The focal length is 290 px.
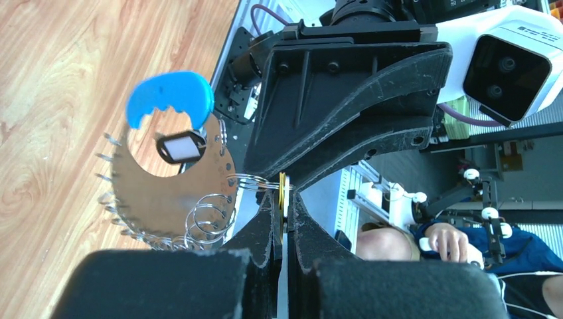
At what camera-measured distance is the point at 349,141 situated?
182mm

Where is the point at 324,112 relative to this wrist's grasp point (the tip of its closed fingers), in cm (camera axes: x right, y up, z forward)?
(2.2, 4.4, 0.6)

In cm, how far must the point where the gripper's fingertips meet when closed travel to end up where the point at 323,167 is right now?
3.7

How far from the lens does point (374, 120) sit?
0.190 m

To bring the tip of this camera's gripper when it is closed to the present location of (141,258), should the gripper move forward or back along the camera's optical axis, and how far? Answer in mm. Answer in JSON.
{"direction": "back", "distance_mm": 116}

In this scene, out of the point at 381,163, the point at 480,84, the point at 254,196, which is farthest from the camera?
the point at 381,163

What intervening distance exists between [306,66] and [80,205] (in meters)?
0.347

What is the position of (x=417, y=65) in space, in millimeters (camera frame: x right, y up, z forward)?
(67, 50, 147)

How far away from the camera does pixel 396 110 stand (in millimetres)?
188

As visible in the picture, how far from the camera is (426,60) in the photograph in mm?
145

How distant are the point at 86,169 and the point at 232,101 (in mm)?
268

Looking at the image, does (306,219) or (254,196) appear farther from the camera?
(254,196)

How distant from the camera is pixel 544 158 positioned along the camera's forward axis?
12.647 feet

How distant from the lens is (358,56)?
160 mm

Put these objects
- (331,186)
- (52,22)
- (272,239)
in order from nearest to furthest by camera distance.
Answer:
(272,239), (52,22), (331,186)

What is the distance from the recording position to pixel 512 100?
161 mm

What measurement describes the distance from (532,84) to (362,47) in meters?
0.091

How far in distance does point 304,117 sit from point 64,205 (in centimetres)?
34.3

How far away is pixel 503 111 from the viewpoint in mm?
169

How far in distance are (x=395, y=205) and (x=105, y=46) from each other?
0.950 metres

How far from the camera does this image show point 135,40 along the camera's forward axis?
43.0 centimetres

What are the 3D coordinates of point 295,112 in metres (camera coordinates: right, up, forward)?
(0.005, 0.027, 0.158)

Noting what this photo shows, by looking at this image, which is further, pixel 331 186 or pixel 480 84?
pixel 331 186

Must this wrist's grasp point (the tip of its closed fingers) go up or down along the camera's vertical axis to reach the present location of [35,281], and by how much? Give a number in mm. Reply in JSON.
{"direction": "down", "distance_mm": 115}

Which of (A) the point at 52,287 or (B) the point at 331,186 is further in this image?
(B) the point at 331,186

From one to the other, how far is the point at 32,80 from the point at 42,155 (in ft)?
0.289

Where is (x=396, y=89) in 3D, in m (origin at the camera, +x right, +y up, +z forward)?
(0.059, 0.039, 0.155)
